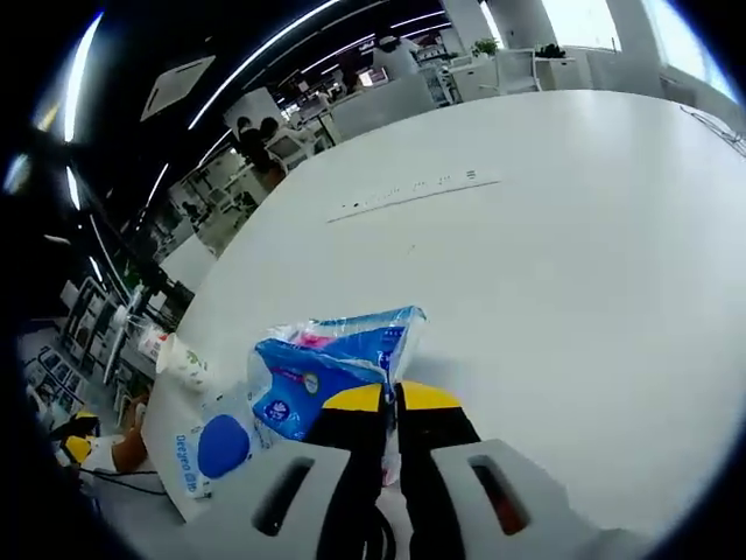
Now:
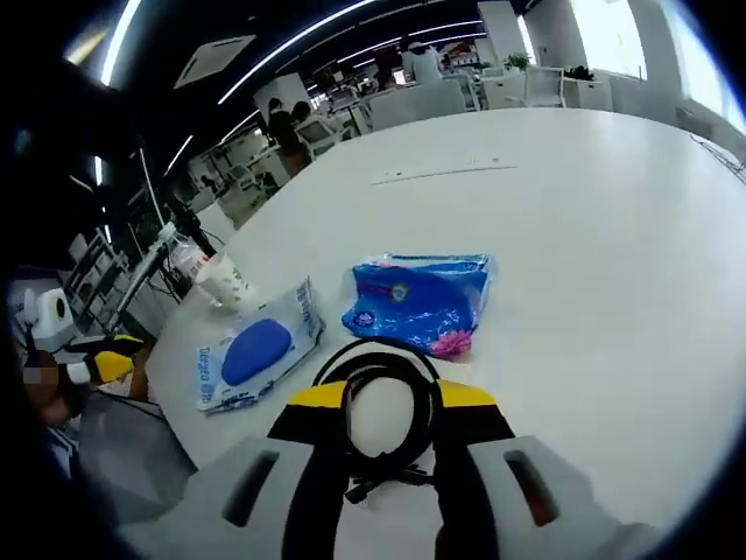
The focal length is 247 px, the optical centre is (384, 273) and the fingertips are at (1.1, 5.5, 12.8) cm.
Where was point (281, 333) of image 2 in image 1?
[239, 432]
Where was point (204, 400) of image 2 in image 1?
[190, 489]
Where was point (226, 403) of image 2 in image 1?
[208, 495]
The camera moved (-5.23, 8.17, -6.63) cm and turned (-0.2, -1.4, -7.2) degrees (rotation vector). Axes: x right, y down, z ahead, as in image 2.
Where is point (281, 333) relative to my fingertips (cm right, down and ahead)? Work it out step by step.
In image 1: (239, 432)
Lens distortion: too large to triangulate
Depth ≈ 25.3 cm
Right of the camera ≈ -11.5 cm
Down from the camera ≈ 6.6 cm
Offset = (right, down, depth) - fingertips = (-11.5, 6.6, 25.3) - (1.1, 5.5, 12.8) = (-12.6, 1.1, 12.5) cm
Would closing now pinch that exact spot? no
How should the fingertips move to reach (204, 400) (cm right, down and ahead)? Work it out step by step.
In image 1: (190, 489)
Lens distortion: too large to triangulate
Depth ≈ 20.9 cm
Right of the camera ≈ -21.7 cm
Down from the camera ≈ 15.4 cm
Offset = (right, down, depth) - fingertips = (-21.7, 15.4, 20.9) - (1.1, 5.5, 12.8) = (-22.8, 9.9, 8.1) cm
Would closing now pinch that exact spot? no
